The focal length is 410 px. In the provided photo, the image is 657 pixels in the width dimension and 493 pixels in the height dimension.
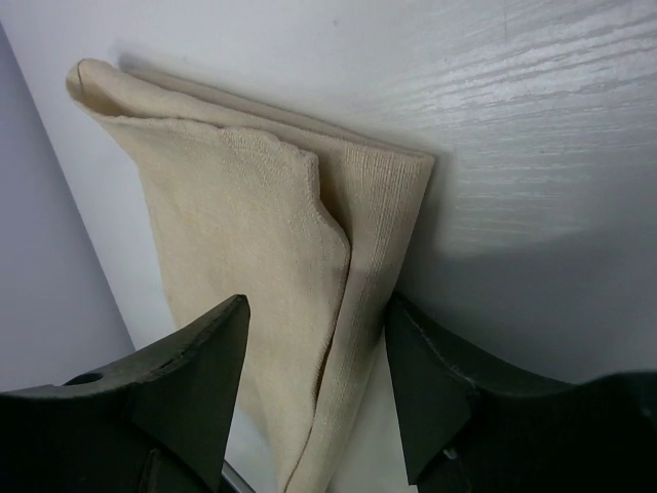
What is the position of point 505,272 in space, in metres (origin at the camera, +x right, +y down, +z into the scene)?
(0.046, 0.006, 0.107)

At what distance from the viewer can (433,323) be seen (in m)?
0.109

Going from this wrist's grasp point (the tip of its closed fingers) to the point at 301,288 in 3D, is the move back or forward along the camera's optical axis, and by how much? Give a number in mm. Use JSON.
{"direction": "forward", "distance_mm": 22}

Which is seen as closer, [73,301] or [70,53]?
[70,53]

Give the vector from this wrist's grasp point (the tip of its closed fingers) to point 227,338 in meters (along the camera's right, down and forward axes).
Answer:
(-0.025, 0.007, -0.032)

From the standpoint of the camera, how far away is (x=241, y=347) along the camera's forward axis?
0.437ft

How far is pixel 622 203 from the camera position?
0.269 feet

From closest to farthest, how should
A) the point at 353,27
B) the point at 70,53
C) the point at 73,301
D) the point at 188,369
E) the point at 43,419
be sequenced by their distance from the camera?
the point at 43,419, the point at 188,369, the point at 353,27, the point at 70,53, the point at 73,301

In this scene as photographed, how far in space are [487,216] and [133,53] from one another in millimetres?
231

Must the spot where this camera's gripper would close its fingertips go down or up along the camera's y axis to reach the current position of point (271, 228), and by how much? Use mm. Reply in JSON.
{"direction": "up", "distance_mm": 28}

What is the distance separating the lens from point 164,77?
214 mm

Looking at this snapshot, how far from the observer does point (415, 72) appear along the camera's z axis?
0.106m

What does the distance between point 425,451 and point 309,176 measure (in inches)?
3.37

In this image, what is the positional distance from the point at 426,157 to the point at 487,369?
0.187ft

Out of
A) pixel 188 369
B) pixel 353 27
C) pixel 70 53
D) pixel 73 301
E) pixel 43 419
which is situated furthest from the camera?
pixel 73 301

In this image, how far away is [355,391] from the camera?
0.535 feet

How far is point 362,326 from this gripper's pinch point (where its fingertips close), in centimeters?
1.9

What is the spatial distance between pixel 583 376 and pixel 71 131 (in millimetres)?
506

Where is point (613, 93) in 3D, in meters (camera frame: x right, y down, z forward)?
(0.054, -0.030, 0.077)

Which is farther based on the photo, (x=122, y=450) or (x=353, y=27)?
(x=353, y=27)

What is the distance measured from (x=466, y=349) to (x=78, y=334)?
0.725 meters

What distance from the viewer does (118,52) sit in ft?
0.833

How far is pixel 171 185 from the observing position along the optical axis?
232 millimetres

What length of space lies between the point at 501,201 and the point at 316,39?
0.077 metres

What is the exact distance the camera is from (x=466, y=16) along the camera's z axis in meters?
0.091

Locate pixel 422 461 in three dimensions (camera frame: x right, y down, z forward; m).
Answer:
(0.021, 0.049, 0.093)

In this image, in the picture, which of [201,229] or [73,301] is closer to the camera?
[201,229]
